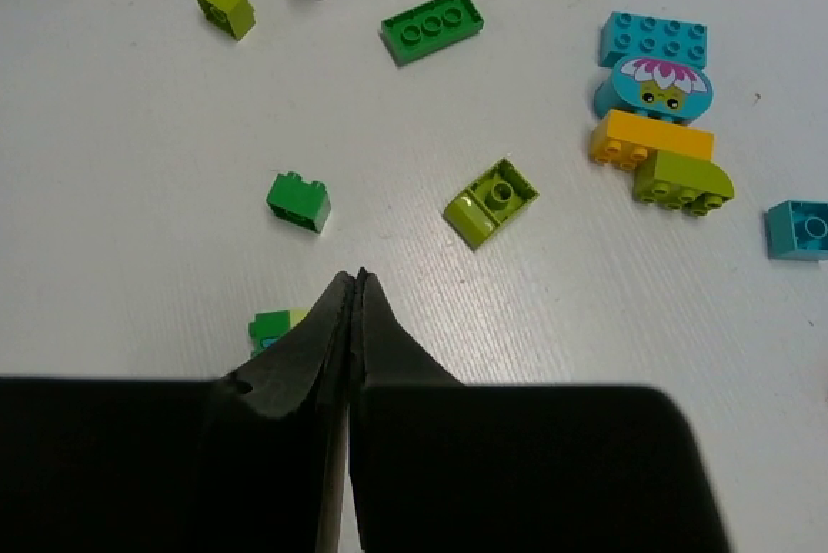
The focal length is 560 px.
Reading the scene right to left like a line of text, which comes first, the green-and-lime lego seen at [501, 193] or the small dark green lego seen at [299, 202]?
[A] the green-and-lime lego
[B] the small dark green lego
A
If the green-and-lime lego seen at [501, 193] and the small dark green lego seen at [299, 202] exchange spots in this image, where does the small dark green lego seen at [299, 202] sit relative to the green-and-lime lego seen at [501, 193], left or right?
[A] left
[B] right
B
